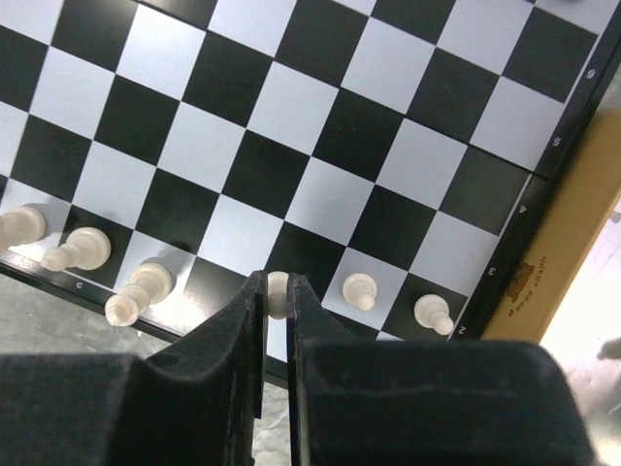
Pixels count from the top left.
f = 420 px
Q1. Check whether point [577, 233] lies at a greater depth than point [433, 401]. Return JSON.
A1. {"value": true}

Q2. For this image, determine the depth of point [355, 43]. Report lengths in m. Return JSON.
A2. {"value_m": 0.184}

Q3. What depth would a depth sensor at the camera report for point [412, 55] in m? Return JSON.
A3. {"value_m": 0.185}

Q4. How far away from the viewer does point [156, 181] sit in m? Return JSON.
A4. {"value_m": 0.192}

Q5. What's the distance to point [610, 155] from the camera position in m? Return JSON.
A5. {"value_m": 0.176}

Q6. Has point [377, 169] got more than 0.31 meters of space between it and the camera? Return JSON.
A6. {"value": false}

